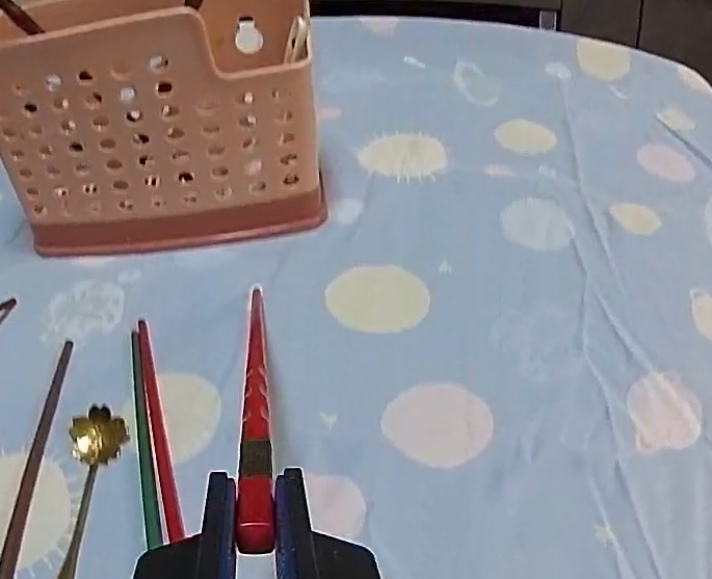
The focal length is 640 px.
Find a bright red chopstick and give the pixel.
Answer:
(255,386)

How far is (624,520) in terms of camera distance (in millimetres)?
240

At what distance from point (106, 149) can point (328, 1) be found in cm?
63.9

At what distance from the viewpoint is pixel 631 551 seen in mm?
230

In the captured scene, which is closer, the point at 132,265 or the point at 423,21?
the point at 132,265

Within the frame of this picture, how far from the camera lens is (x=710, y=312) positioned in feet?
1.058

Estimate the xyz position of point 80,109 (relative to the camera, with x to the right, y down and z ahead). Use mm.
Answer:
(-139, -95, 302)

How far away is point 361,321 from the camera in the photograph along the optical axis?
0.321 m

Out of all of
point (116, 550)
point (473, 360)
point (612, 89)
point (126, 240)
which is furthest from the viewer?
point (612, 89)

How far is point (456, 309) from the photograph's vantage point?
1.070ft

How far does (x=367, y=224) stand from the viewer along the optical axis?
379 mm

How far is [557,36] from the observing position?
532 mm

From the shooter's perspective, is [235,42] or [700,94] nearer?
[235,42]

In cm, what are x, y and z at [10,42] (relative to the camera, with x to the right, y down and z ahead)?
(-16.4, -12.6, 26.8)

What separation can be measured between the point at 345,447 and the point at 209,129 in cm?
17.6

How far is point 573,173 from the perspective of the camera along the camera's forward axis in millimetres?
413

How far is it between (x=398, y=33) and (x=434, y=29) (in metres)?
0.033
